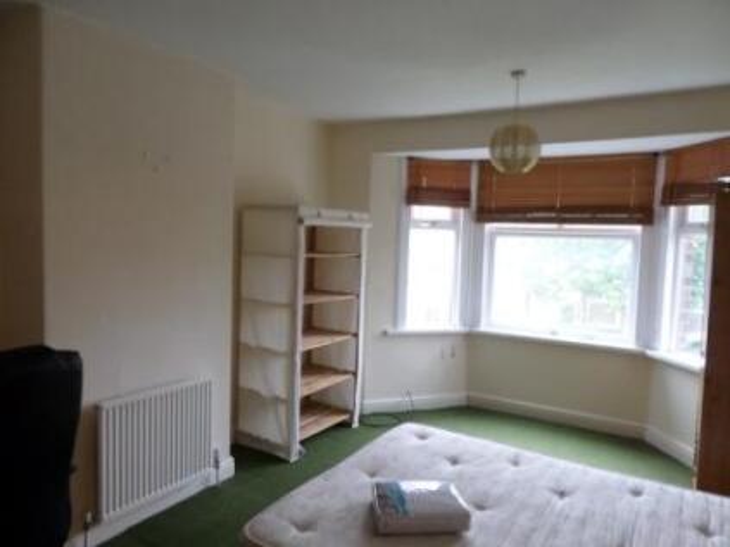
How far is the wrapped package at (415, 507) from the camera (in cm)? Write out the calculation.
Opposite edges: (371, 508), (470, 508)
Real span ≈ 40.3 cm
Span in the image = 470 − 371 = 99 px
Focal length ≈ 510 px
Distance = focal length × real span ÷ span in the image = 510 × 40.3 ÷ 99 = 207.6 cm
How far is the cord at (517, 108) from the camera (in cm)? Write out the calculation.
Opposite edges: (518, 69), (518, 122)
Real span ≈ 30.3 cm
Span in the image = 122 − 69 = 53 px
Distance = focal length × real span ÷ span in the image = 510 × 30.3 ÷ 53 = 291.6 cm
